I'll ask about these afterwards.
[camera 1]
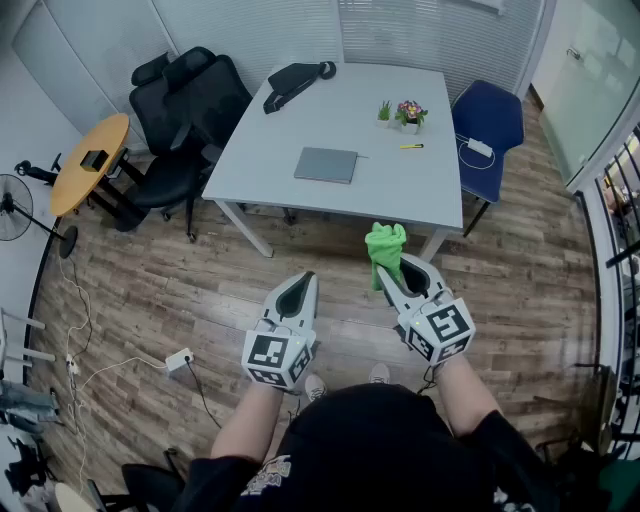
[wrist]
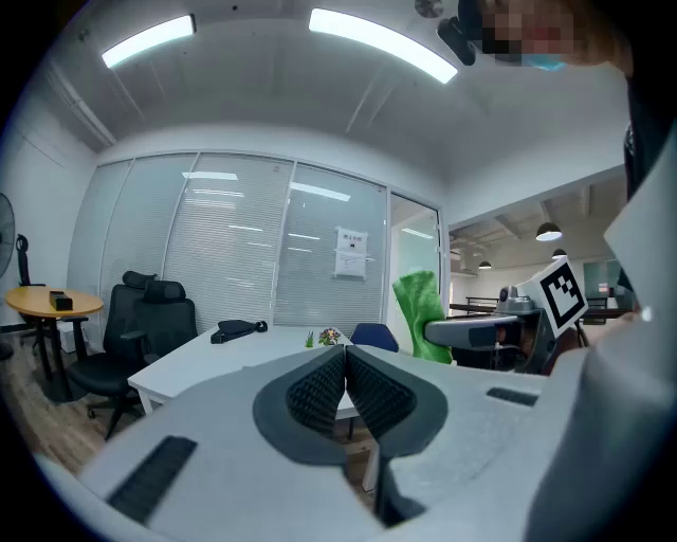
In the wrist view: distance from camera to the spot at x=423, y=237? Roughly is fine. Maybe 7 ft.
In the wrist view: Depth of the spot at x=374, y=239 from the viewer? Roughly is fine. 5 ft or so.
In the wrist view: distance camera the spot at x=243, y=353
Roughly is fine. Its depth is about 2 ft.
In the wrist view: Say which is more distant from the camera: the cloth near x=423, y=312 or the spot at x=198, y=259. The spot at x=198, y=259, I'd say.
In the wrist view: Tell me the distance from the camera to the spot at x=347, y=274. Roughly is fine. I'd say 5 ft.
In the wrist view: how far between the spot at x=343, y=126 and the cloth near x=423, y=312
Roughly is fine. It's about 8 ft.
